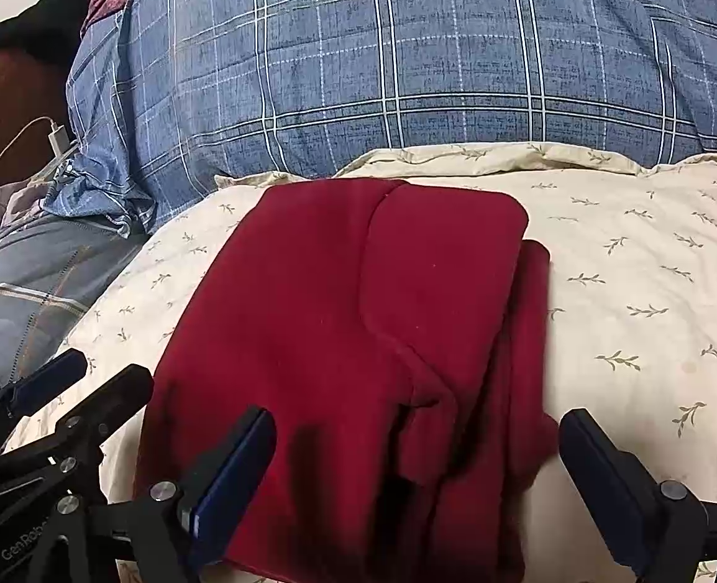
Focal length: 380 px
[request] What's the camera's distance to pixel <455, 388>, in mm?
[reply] 132
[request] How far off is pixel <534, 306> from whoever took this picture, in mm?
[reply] 191
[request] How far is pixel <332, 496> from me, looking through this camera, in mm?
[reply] 117
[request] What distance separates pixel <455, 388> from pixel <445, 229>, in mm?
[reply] 88
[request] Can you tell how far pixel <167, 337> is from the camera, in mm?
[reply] 294
